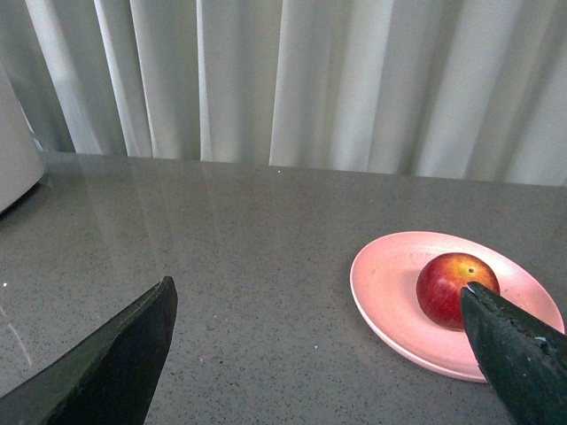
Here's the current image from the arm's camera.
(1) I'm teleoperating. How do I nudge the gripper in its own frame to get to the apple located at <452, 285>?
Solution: right by 16.3 cm, down by 16.8 cm and forward by 19.6 cm
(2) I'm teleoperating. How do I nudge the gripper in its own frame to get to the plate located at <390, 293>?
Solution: right by 12.2 cm, down by 22.4 cm and forward by 24.7 cm
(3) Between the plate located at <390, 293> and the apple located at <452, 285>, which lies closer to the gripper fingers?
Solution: the apple
